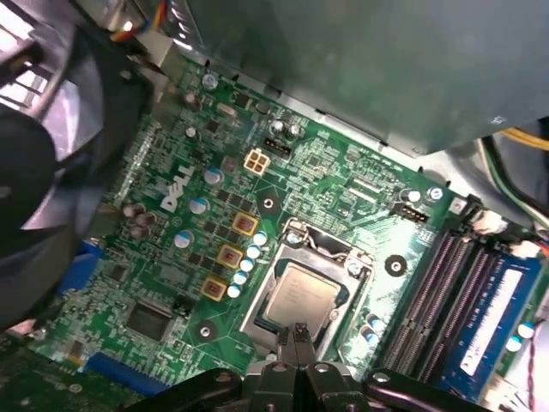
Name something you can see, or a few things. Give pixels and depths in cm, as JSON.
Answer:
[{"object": "memory stick", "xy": [502, 310], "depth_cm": 15.7}, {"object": "black fan", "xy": [51, 154], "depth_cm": 9.1}, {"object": "green motherboard", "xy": [172, 284], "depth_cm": 17.8}, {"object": "cpu", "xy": [300, 296], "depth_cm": 17.4}]

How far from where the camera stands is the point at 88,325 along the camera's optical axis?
0.581ft

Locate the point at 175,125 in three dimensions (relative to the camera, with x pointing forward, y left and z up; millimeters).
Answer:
(178, 52, 45)

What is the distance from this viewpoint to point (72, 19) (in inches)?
3.60

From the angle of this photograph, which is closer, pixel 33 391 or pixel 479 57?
pixel 479 57

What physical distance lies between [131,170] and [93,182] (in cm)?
5.4

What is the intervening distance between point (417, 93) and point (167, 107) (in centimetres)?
11.0

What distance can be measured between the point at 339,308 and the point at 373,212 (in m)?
0.053

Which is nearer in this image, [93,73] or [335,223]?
[93,73]

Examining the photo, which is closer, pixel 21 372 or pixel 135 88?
pixel 135 88

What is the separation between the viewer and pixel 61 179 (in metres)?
0.123

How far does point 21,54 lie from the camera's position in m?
0.100

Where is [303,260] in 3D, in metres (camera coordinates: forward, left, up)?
(0.174, -0.015, -0.026)

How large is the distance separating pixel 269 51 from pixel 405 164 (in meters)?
0.097

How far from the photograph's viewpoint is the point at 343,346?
0.179m

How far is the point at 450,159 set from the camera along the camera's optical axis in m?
0.189

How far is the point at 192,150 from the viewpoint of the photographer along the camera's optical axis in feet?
0.586

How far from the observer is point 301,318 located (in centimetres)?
17.4
